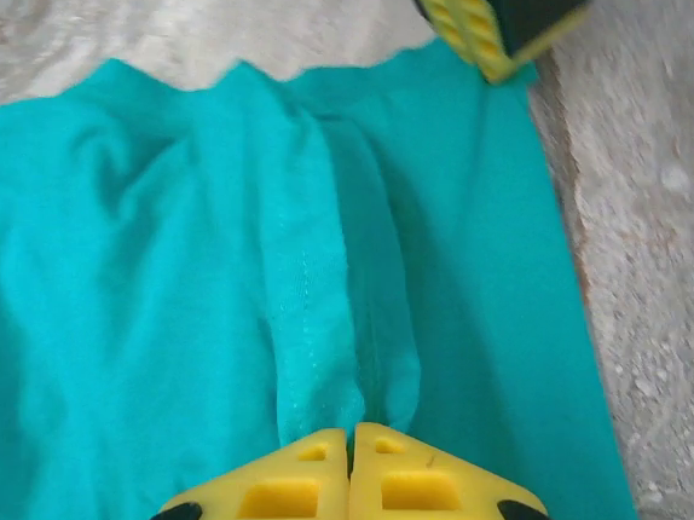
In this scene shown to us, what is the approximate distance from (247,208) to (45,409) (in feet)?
0.317

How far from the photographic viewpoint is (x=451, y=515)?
0.196 feet

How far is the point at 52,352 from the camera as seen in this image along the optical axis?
161 mm

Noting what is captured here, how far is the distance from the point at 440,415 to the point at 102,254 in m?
0.126

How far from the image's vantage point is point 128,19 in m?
0.242

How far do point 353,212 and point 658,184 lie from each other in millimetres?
124

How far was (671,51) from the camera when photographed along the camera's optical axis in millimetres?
203

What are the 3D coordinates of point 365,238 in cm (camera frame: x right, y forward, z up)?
(0.6, 14.1, 0.6)

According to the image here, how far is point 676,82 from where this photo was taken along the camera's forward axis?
197 mm

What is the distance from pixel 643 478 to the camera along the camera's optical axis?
143 millimetres

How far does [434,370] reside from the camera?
0.151m

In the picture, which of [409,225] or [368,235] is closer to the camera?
[368,235]

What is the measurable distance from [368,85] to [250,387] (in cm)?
13.2

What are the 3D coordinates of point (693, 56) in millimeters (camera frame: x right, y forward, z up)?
(146, 201, 86)

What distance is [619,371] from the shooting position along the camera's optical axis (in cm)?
15.6

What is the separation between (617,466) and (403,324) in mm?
78

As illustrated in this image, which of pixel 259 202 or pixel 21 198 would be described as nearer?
pixel 259 202

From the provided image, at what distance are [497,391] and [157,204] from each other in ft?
0.443

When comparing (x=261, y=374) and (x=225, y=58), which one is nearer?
(x=261, y=374)

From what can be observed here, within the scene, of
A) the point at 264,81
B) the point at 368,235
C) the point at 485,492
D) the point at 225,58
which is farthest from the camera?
the point at 225,58

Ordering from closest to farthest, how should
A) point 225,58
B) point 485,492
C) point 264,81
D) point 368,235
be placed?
point 485,492 → point 368,235 → point 264,81 → point 225,58

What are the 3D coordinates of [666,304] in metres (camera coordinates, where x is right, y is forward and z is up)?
(0.111, 0.163, -0.015)

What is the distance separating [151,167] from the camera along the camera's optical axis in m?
0.178
